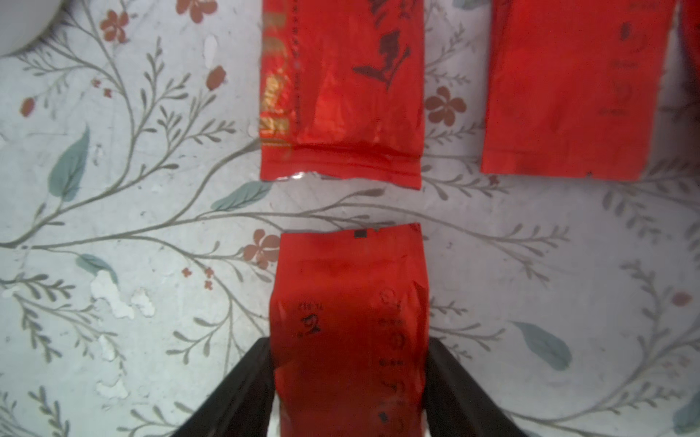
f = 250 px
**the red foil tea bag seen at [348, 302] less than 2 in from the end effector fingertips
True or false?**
true

